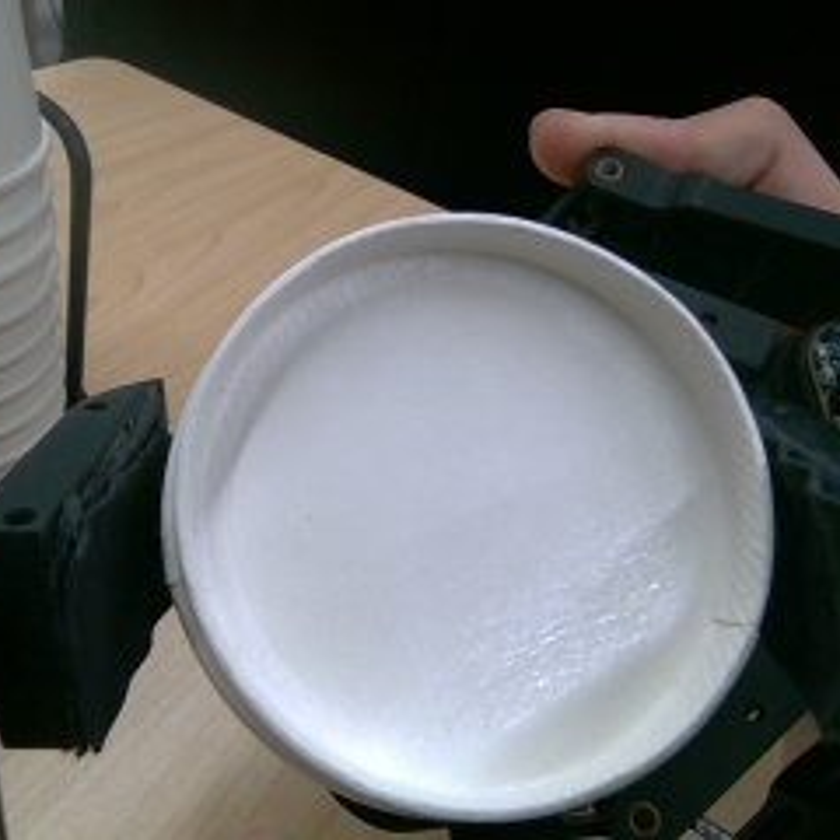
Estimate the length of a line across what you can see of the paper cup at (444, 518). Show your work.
Actual size ~ 6.6 cm
Edges: (166, 518), (768, 518)
Size in pixels = 768 - 166 = 602 px
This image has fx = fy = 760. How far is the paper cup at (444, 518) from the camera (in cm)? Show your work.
Distance from the camera = focal length * actual size / size in pixels = 760 * 6.6 / 602 = 8.3 cm
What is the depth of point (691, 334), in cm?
8.7
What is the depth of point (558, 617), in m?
0.086
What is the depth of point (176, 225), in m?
0.445
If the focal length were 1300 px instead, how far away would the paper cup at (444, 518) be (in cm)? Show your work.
Distance from the camera = focal length * actual size / size in pixels = 1300 * 6.6 / 602 = 14.3 cm
